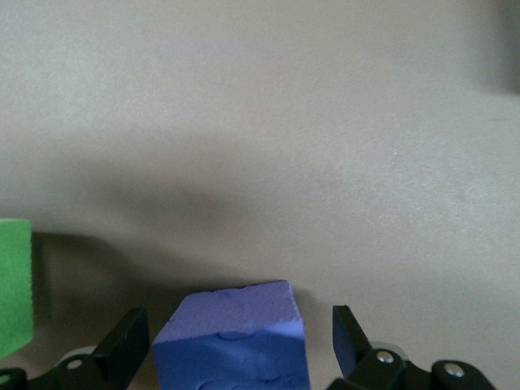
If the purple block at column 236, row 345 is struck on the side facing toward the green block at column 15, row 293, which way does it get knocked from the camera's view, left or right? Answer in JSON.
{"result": "right"}
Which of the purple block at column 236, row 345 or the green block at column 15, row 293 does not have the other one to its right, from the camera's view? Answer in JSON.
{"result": "the purple block"}
